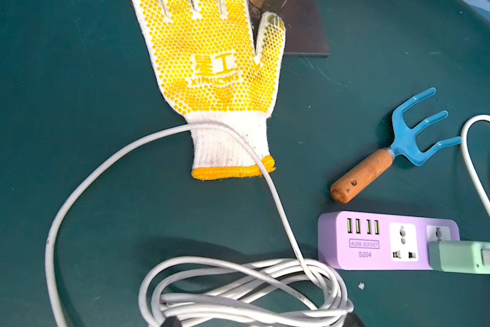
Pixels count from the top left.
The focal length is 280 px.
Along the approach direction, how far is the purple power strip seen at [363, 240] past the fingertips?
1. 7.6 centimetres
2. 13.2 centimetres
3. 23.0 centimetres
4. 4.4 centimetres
2
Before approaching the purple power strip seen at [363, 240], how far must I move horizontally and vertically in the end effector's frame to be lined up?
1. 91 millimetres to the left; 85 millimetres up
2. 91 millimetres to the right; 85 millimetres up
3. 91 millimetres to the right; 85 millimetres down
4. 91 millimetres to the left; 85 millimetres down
3
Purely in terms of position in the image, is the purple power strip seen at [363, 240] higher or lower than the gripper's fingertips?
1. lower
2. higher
2
